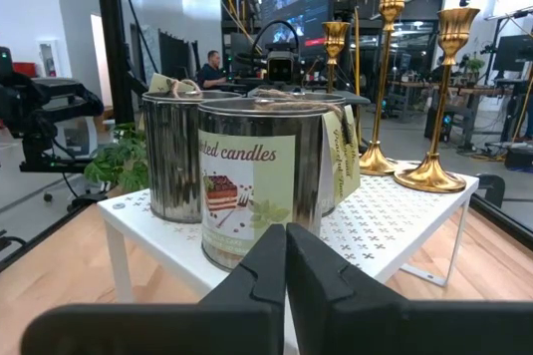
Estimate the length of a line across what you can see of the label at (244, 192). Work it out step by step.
Actual size ≈ 5.1 cm
Edges: (201, 192), (293, 192)
Size in pixels = 293 - 201 = 92 px
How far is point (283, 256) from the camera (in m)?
0.08
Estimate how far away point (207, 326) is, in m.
0.04
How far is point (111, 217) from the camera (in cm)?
25.7
